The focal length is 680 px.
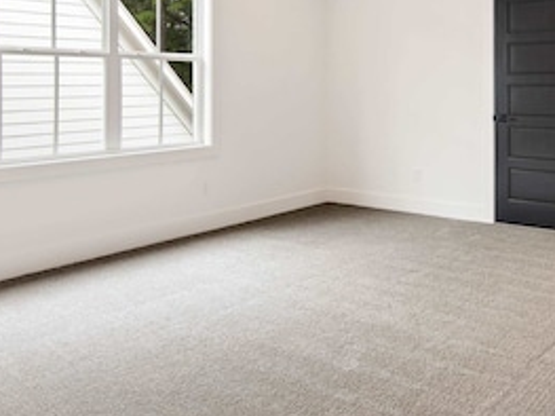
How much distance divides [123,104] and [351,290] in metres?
2.45

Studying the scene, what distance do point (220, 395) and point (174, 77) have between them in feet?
11.5

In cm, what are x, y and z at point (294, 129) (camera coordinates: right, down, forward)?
(18, -81, 692)

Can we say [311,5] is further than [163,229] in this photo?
Yes

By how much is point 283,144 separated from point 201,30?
1.49m

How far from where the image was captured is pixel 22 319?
13.1ft

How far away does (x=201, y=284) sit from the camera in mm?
4581

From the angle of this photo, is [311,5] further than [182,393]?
Yes

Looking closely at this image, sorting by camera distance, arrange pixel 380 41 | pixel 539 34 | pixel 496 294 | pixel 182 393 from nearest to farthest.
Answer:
1. pixel 182 393
2. pixel 496 294
3. pixel 539 34
4. pixel 380 41

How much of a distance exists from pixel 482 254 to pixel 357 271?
3.50 feet

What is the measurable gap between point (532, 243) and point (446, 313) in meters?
1.89

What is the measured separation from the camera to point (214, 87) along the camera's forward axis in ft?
19.7

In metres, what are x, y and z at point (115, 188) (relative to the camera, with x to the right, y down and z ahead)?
(-1.24, -0.17, 5.35)

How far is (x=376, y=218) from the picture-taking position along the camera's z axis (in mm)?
6514

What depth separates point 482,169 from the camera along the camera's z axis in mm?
6259

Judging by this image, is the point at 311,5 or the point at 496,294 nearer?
the point at 496,294

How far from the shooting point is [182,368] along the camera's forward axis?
3.31 meters

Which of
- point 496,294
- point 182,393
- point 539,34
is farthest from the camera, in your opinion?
point 539,34

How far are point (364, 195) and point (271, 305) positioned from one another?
3224mm

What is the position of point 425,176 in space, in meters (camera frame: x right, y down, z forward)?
(1.48, -0.32, 6.68)

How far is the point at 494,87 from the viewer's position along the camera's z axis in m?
6.06

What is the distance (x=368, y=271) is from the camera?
4.78 m

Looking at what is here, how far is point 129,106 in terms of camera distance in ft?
18.3
